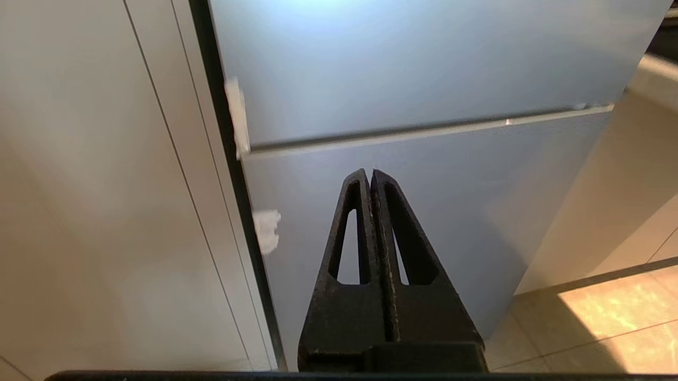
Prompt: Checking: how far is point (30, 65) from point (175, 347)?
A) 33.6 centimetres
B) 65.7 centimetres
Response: B

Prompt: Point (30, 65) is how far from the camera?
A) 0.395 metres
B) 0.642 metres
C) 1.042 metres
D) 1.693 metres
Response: A

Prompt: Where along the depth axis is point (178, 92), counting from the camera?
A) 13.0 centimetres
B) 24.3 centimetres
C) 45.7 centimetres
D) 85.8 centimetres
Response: C

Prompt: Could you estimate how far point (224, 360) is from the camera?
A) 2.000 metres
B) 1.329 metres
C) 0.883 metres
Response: C

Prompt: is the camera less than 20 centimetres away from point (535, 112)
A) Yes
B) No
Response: B

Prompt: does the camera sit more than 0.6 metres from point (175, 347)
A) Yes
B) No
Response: A

